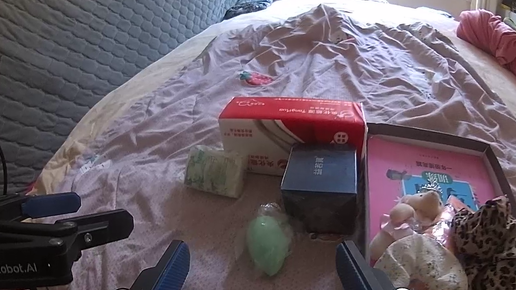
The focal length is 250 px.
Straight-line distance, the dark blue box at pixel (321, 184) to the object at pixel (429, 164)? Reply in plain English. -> roughly 19.3cm
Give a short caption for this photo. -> Household items on a rumpled bedsheet
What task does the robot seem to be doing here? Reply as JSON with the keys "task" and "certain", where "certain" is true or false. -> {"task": "picking up or sorting small items on a bed", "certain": false}
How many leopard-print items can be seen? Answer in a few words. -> Just one
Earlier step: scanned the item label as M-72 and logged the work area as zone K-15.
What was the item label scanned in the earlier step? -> The item label was scanned as M-72.
